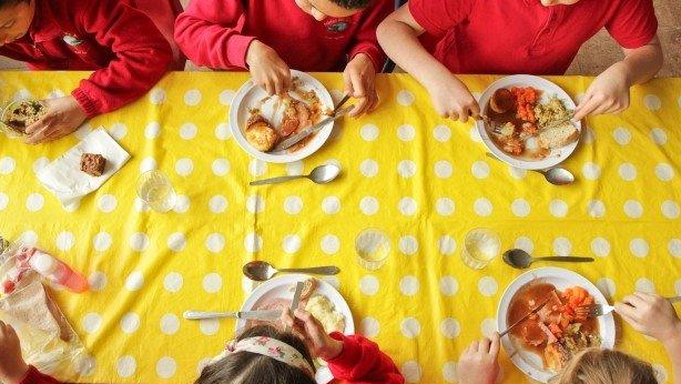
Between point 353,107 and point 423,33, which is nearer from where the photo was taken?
point 353,107

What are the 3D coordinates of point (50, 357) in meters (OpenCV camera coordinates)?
(-0.70, 0.40, 1.26)

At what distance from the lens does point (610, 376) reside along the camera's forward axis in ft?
3.48

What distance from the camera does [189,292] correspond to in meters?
1.33

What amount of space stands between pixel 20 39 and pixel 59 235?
2.42 feet

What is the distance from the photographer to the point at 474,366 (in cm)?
123

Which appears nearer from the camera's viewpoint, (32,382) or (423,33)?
(32,382)

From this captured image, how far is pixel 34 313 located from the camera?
128 cm

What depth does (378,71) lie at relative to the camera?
1.79m

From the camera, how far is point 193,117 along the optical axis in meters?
1.53

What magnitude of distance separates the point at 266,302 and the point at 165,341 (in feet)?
0.86

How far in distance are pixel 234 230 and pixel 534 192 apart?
0.81 metres

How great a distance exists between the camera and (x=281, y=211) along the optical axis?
1421 millimetres

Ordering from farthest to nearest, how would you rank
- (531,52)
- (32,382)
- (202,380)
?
(531,52) → (32,382) → (202,380)

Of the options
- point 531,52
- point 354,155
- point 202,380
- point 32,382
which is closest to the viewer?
point 202,380

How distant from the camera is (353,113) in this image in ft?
4.95

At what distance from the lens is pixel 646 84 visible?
1593mm

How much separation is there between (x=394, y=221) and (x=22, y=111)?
109 cm

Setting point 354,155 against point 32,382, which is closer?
point 32,382

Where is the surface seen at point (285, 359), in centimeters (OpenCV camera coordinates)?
(-10, 31, 98)

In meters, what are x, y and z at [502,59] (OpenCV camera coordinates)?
(0.55, -0.45, 1.82)

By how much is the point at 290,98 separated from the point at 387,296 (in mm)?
645

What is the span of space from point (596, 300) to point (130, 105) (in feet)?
4.50
